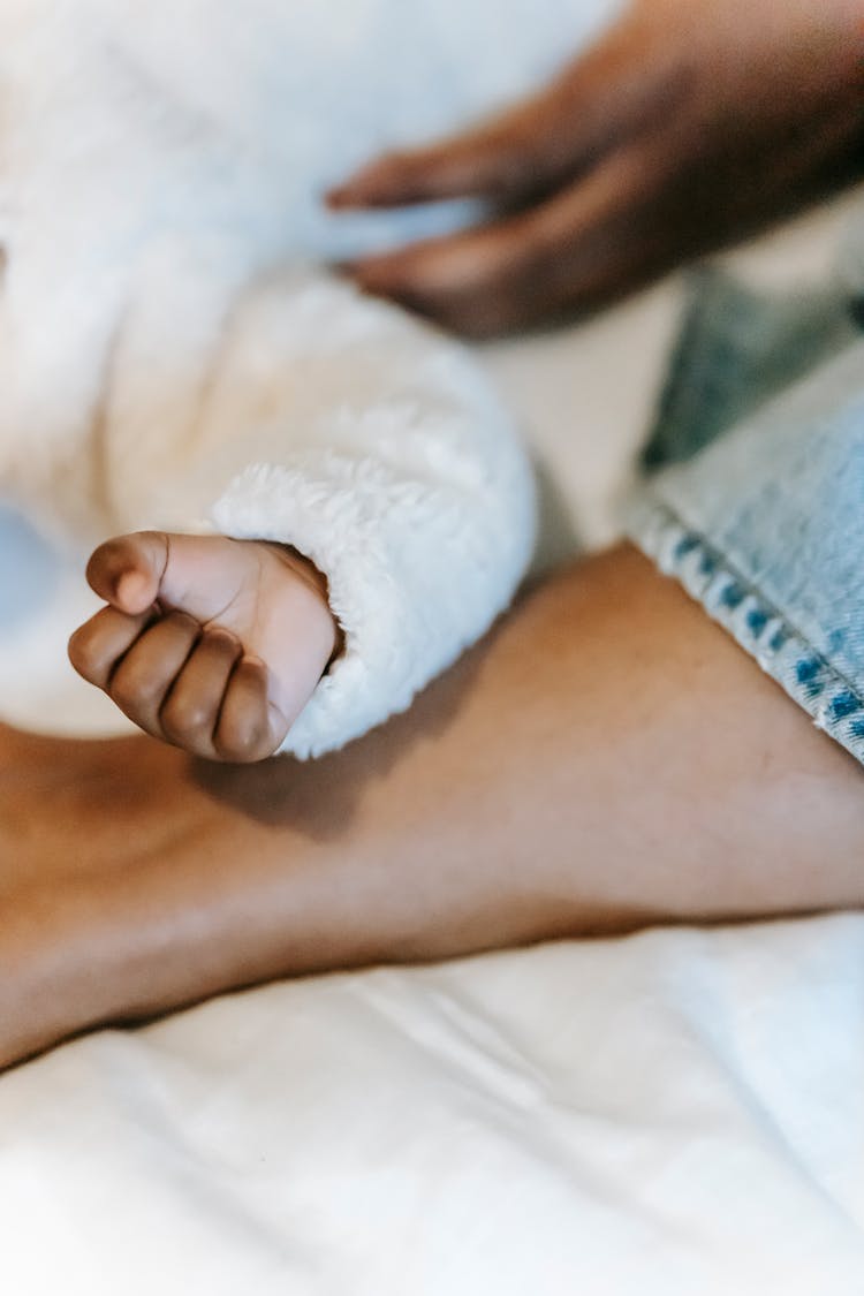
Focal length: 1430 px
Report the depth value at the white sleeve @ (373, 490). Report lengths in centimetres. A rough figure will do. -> ~31 centimetres
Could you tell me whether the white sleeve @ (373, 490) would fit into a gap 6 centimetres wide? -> no
